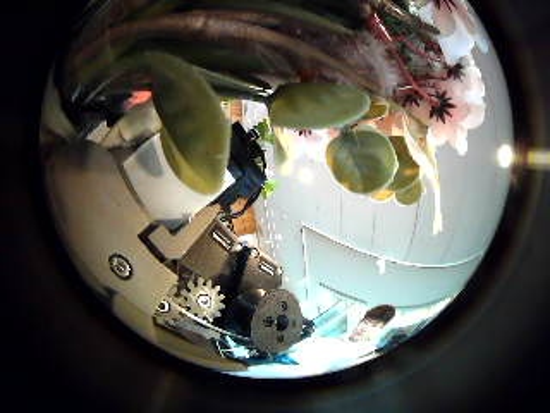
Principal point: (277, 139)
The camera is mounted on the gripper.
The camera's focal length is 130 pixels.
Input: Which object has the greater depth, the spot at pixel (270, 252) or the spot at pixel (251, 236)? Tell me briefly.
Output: The farther one is the spot at pixel (251, 236).
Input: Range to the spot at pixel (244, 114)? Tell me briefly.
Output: It's 6.22 m away.
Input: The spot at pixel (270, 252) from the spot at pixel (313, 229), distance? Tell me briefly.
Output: Just about 3.18 m.
